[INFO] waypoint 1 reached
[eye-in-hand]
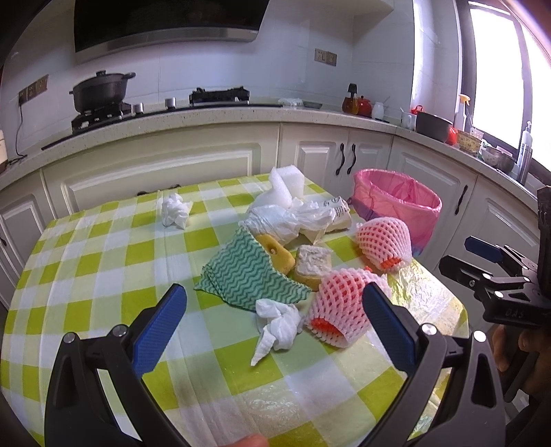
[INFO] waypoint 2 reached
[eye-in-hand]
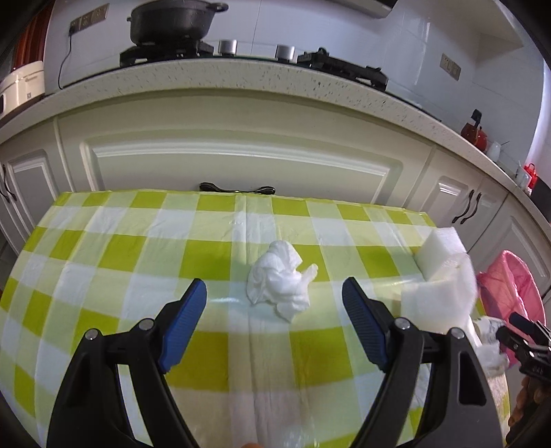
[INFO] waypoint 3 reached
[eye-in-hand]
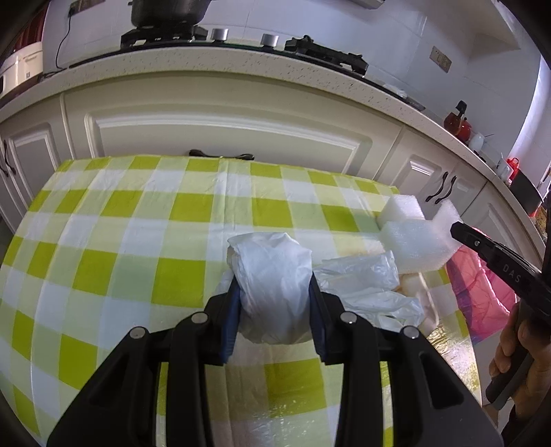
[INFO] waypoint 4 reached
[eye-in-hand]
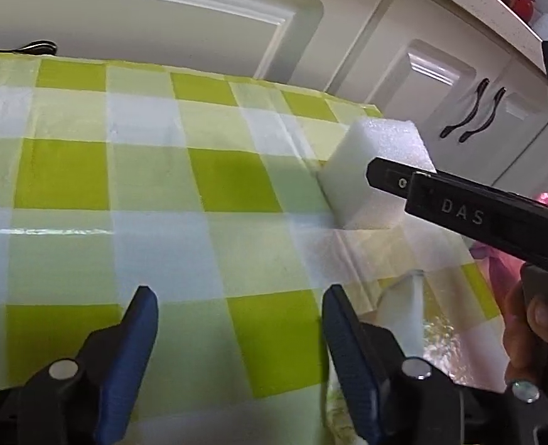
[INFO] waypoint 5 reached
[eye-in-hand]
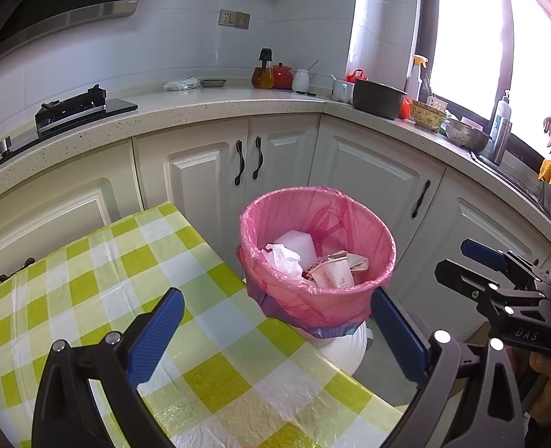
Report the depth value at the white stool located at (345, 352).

I'd say 37.8 centimeters.

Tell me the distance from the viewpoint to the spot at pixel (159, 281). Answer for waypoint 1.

The spot at pixel (159, 281) sits about 26.6 centimeters away.

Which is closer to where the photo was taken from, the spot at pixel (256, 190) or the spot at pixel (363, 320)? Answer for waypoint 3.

The spot at pixel (363, 320) is nearer the lens.

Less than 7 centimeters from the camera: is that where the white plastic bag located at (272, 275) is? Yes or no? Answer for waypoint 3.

No

